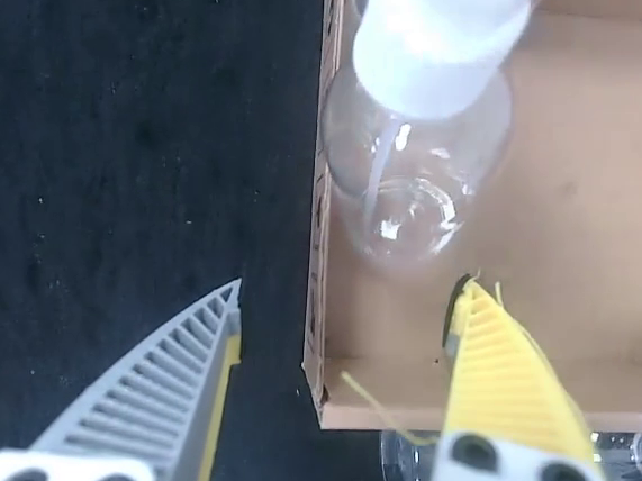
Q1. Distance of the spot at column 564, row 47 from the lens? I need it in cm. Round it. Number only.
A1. 21

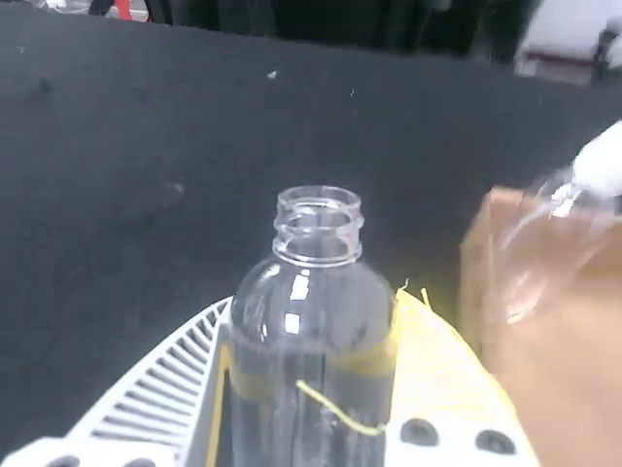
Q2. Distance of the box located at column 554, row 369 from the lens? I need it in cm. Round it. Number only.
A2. 25

